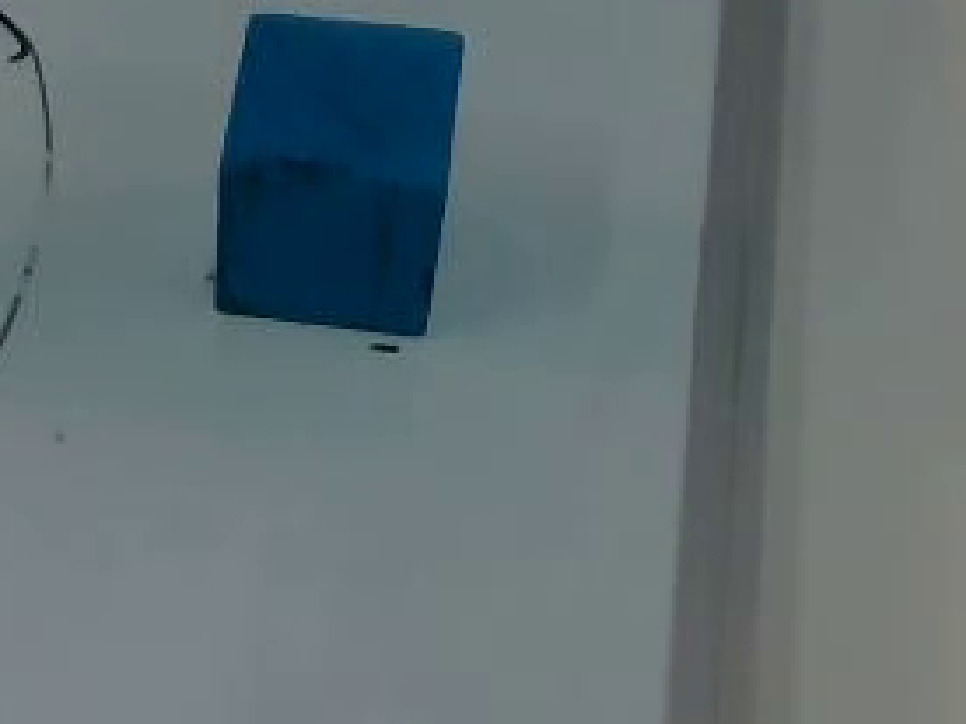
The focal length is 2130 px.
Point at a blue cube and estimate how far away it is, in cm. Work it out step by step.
Pixel: (344, 106)
Edges: (316, 325), (353, 23)
Size in the image = √((353 - 316)² + (325 - 23)²) = 304 px
Physical size ≈ 6.8 cm
Distance = focal length × physical size / size in the image = 2130 × 6.8 / 304 = 47.6 cm
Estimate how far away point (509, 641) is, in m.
0.43
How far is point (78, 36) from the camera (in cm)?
55.0
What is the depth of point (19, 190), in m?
0.52
